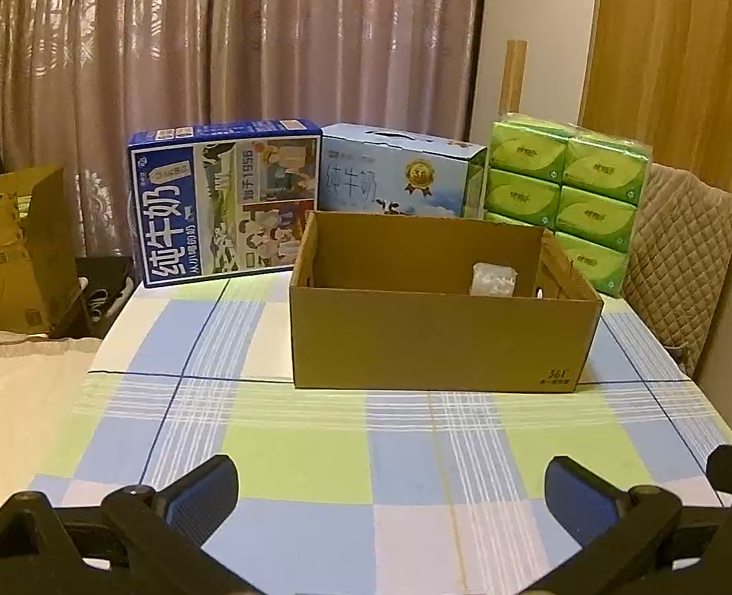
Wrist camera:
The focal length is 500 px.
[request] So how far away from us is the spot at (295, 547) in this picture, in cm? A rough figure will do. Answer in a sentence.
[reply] The estimated depth of the spot at (295, 547) from the camera is 37 centimetres.
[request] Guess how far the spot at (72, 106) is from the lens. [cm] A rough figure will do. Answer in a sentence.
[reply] Looking through the camera, the spot at (72, 106) is about 149 centimetres away.
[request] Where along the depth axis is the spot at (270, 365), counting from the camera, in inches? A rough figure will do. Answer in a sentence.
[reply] The spot at (270, 365) has a depth from the camera of 23 inches.
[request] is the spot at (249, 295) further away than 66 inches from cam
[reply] no
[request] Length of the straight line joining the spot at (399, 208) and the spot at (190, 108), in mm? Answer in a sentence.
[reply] The actual distance between the spot at (399, 208) and the spot at (190, 108) is close to 1139 millimetres.
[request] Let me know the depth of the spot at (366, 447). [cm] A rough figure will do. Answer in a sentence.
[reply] The spot at (366, 447) appears at a camera distance of 47 centimetres.
